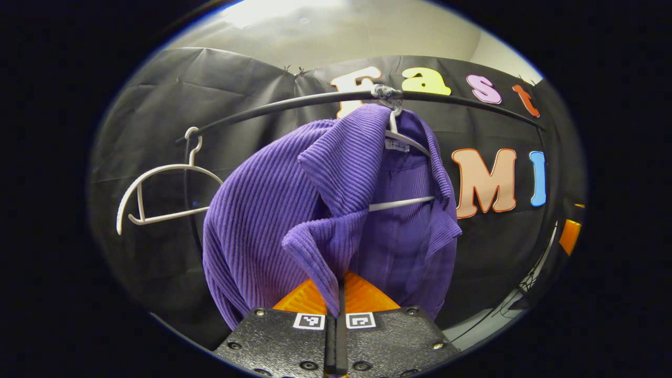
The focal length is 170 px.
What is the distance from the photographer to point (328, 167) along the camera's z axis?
95 mm

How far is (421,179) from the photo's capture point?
0.702 feet

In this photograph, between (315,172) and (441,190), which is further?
(441,190)

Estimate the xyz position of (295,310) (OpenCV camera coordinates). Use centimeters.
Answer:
(-2.3, 7.7, 7.1)

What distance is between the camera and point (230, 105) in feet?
1.60

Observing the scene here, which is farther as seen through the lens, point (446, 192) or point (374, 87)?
point (374, 87)

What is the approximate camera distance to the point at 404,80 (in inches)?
21.79

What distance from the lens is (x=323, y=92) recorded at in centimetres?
73.8

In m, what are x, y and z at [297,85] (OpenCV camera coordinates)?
(-0.232, -0.745, 0.823)

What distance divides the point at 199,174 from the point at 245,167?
1.609 feet

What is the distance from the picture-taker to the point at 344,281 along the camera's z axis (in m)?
0.11

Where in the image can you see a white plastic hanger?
[404, 202]

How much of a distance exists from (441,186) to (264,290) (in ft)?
0.68

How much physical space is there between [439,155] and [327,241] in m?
0.18

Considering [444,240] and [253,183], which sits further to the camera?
[444,240]

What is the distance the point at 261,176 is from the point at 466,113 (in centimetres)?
75.4

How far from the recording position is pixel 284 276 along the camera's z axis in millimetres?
106

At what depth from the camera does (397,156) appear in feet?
0.66
